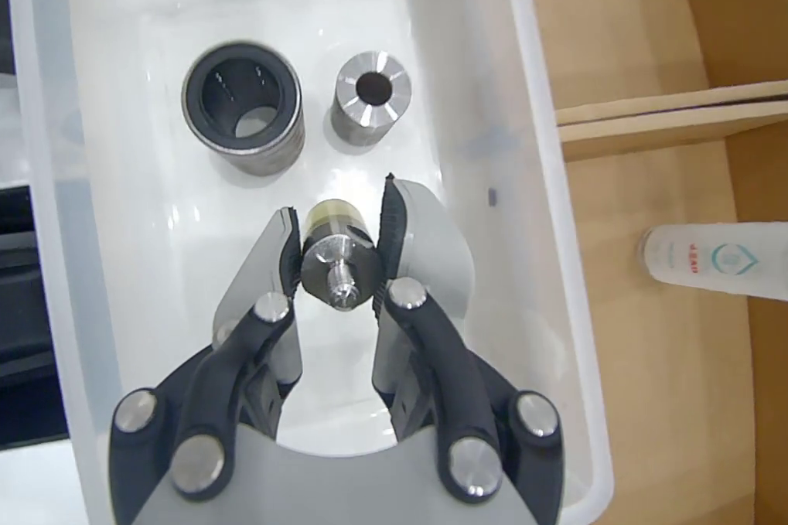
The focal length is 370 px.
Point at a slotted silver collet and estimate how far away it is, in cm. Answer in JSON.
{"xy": [371, 100], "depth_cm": 19.5}
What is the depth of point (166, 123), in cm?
22.4
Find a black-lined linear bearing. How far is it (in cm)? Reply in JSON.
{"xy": [240, 108], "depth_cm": 21.2}
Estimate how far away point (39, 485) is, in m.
0.409
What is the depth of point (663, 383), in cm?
24.3
